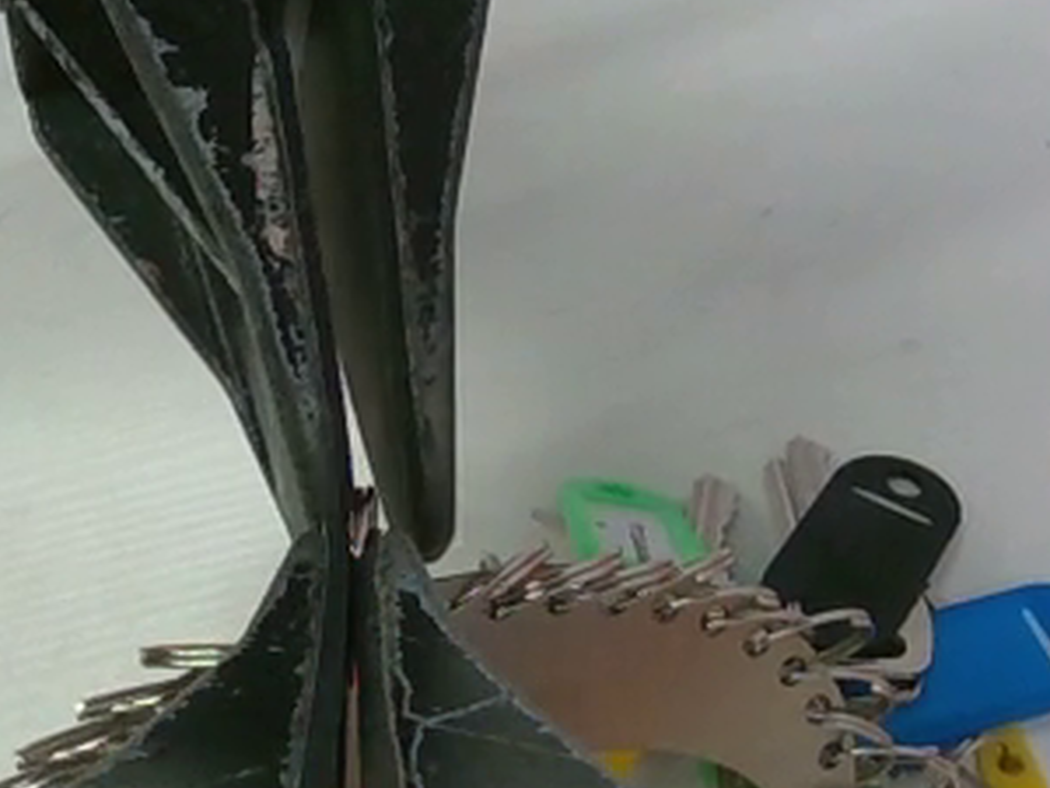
the black tag at (869, 541) real width (inches): 0.9
depth at the black tag at (869, 541) (inches): 8.9
distance camera to the blue tag at (1023, 653) (inches): 8.3
